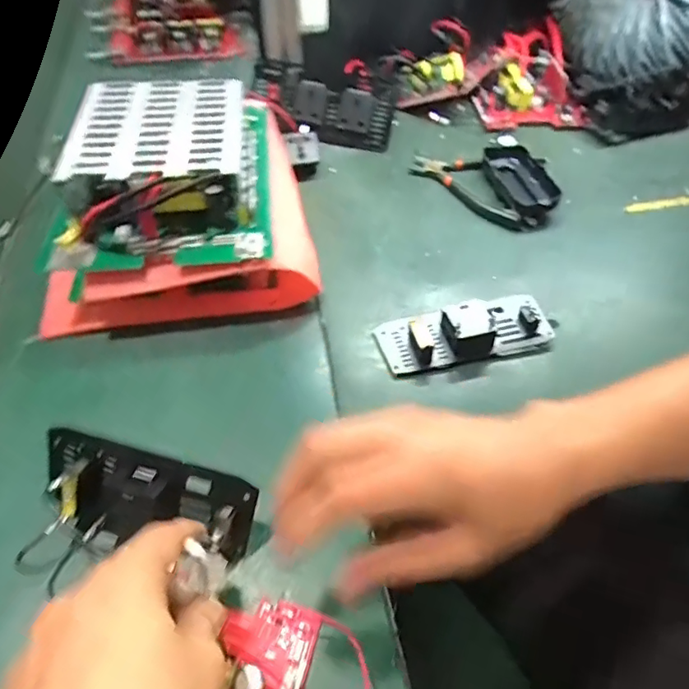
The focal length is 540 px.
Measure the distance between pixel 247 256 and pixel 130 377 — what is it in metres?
0.132

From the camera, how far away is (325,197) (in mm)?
576

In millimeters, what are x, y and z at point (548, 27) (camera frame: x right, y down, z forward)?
(263, -409, 690)

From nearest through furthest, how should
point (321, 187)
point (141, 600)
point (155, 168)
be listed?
point (141, 600) < point (155, 168) < point (321, 187)

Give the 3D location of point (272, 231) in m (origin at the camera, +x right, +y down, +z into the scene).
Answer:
(-0.060, -0.095, 0.450)

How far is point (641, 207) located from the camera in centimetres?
56.9

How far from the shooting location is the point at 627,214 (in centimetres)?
56.8

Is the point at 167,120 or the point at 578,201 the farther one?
the point at 578,201

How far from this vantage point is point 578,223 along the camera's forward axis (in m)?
0.558

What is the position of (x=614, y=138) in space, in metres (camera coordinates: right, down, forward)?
(0.327, -0.249, 0.648)

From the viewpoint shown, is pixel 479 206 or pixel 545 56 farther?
pixel 545 56

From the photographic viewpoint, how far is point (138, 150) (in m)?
0.435

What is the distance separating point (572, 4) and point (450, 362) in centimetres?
50.0

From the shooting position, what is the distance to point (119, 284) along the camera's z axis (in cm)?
42.6

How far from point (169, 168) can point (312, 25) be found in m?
0.316

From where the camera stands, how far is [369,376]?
427mm

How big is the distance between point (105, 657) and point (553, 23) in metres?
0.796

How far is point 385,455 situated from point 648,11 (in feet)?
2.156

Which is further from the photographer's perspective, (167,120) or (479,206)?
(479,206)

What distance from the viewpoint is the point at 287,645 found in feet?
0.991

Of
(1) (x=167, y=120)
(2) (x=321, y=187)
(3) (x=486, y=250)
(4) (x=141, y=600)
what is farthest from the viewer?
(2) (x=321, y=187)

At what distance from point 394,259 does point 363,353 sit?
4.93 inches

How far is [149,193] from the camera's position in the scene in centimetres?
43.0
